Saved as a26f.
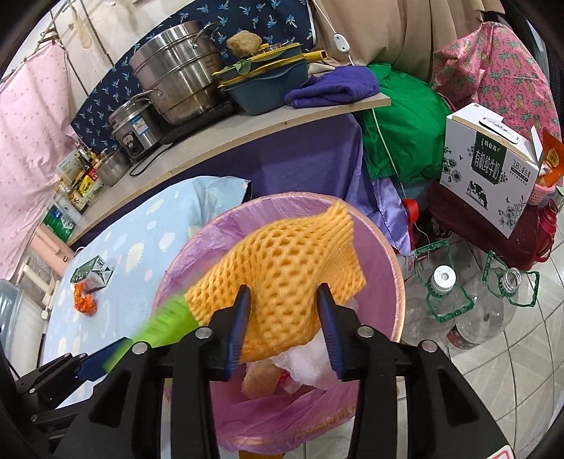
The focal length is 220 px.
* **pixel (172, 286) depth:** 9.0 in
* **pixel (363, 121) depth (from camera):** 18.8 in
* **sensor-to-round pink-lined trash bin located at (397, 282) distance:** 5.4 in
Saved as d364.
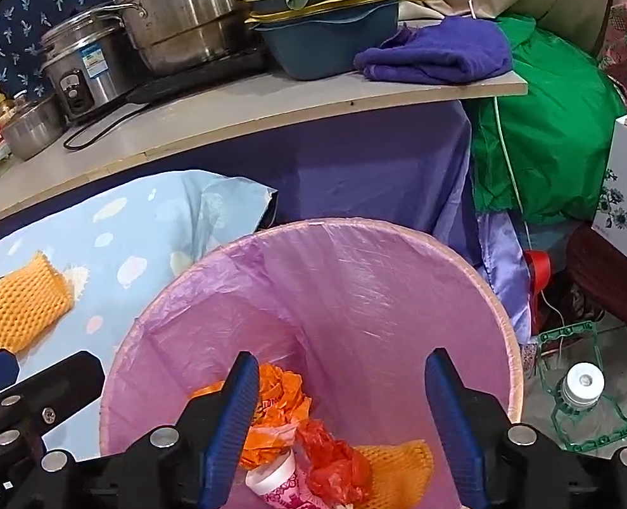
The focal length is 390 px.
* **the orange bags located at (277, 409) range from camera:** 12.4 in
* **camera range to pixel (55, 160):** 25.6 in
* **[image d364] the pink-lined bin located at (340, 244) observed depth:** 11.2 in
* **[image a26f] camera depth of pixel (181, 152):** 20.1 in
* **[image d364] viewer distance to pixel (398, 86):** 17.1 in
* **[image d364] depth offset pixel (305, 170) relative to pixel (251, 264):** 12.0 in
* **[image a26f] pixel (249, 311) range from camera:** 4.2 in
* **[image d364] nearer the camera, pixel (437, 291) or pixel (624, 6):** pixel (437, 291)
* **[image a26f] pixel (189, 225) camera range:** 13.4 in
